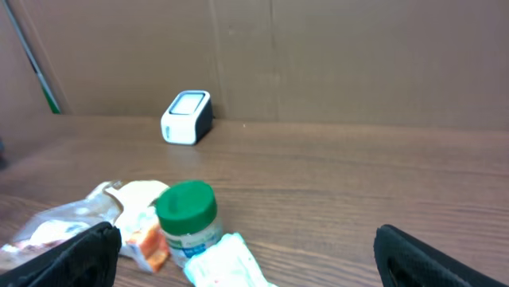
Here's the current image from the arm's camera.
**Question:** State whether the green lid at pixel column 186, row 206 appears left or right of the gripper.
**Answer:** Left

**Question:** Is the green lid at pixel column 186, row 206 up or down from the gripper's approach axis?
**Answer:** Down

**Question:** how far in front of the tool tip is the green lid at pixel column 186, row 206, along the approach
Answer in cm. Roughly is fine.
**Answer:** 15 centimeters

